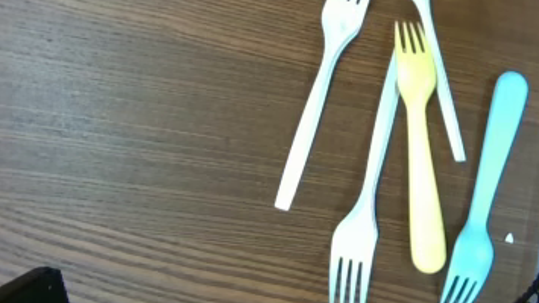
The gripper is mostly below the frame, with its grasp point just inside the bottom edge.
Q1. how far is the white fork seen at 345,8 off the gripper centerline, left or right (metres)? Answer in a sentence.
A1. I'd say 0.027 m to the right.

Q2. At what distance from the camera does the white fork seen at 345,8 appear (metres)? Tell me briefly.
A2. Estimated at 0.317 m.

